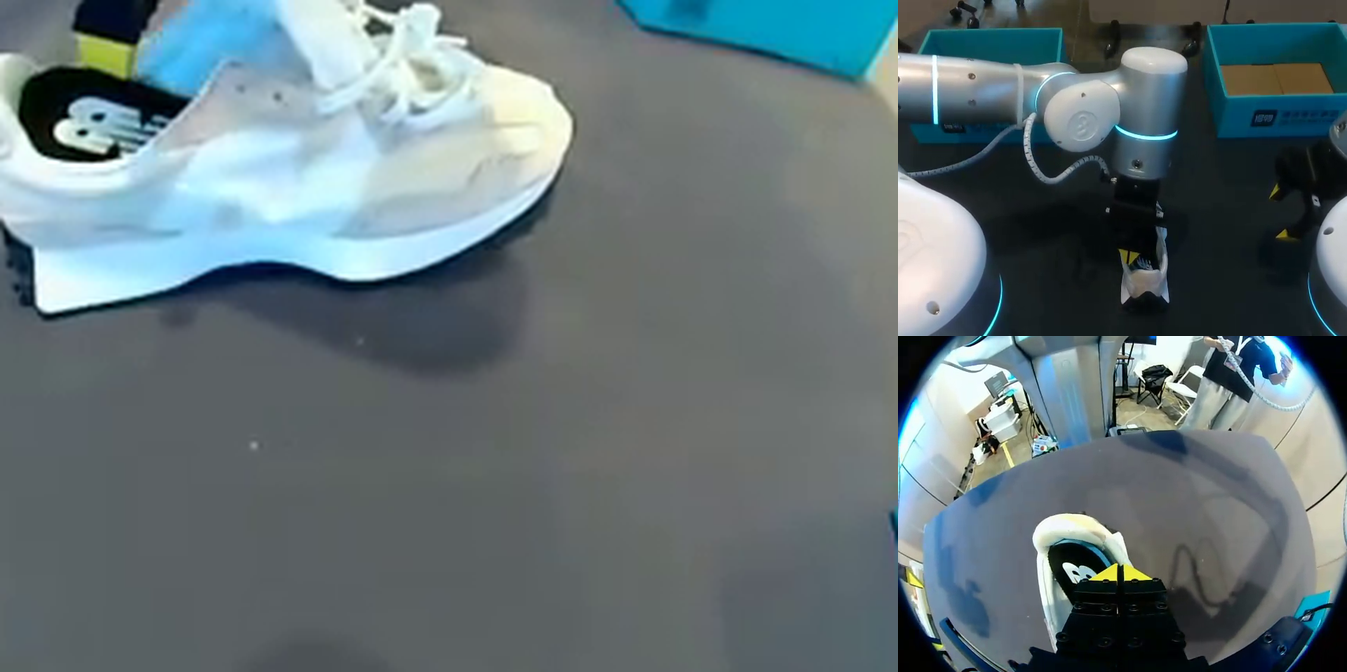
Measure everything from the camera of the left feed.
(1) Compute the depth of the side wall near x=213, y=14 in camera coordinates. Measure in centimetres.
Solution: 26.3 cm
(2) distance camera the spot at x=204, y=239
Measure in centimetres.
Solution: 28.1 cm
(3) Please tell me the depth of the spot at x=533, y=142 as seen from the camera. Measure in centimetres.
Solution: 31.0 cm
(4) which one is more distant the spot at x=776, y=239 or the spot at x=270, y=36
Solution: the spot at x=776, y=239
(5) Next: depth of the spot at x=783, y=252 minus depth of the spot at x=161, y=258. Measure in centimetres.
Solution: 11.3 cm
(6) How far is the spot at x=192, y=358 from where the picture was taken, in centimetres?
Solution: 28.2 cm
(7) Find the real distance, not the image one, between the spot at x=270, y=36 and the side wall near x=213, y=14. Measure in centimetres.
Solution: 2.8 cm
